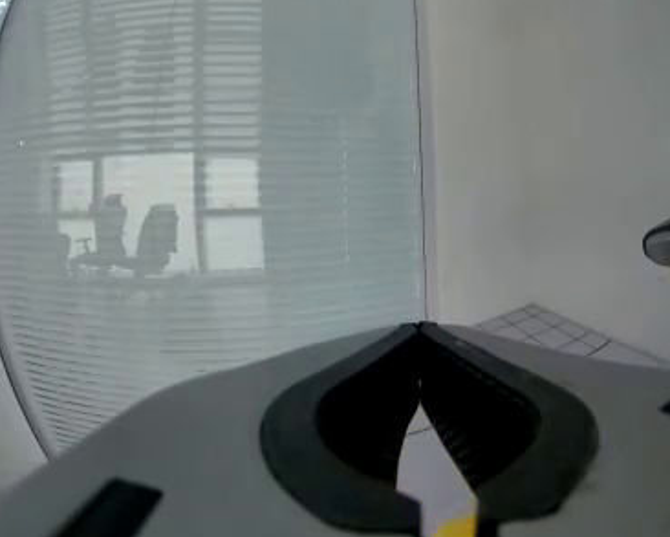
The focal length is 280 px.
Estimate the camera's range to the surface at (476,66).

44 cm

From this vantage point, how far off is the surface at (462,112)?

46 cm

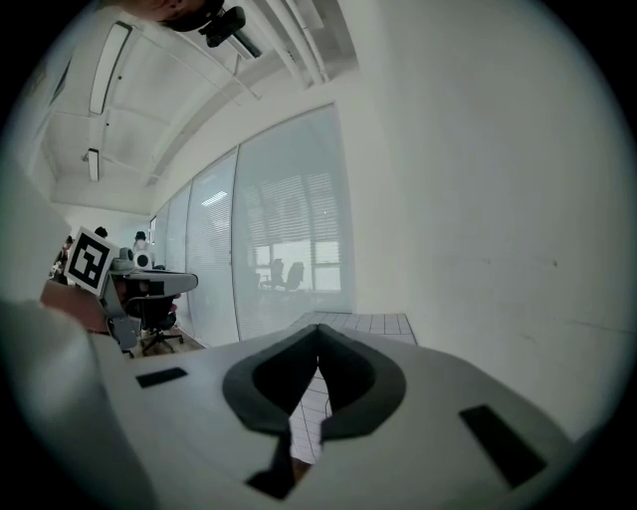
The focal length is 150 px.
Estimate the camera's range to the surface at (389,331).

57 cm

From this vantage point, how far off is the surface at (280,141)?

110 cm

